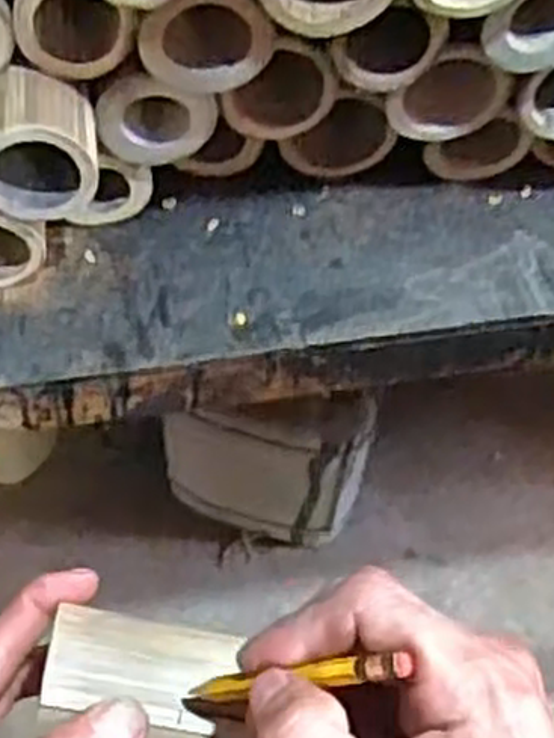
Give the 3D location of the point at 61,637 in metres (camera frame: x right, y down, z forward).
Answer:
(-0.071, 0.088, 0.356)

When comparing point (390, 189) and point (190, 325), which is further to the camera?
point (390, 189)

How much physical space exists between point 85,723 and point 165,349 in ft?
0.755

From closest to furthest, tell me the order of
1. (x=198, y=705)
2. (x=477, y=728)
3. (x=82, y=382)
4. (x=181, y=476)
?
(x=477, y=728) < (x=198, y=705) < (x=82, y=382) < (x=181, y=476)

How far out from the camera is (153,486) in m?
1.038

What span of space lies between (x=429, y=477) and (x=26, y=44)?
0.688m

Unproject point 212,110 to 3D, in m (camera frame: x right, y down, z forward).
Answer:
(-0.030, -0.115, 0.521)

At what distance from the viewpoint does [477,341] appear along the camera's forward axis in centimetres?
58.2

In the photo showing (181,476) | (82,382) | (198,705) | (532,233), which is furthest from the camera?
(181,476)

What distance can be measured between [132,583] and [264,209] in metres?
0.558

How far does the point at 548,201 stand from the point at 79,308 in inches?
9.71

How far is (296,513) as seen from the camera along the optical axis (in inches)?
38.72

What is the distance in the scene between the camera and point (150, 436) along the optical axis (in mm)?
1031

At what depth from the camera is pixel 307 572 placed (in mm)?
1029

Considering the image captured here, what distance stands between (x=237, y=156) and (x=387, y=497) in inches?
20.95

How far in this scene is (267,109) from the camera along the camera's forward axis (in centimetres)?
55.8

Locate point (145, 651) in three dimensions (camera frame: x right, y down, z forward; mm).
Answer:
(-43, 94, 360)

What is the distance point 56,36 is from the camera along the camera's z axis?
19.19 inches

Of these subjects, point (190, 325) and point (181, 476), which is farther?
point (181, 476)

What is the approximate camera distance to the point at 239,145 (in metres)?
0.584

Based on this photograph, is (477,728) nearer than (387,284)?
Yes

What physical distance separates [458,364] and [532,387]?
561 mm

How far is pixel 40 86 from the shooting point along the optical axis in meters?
0.481
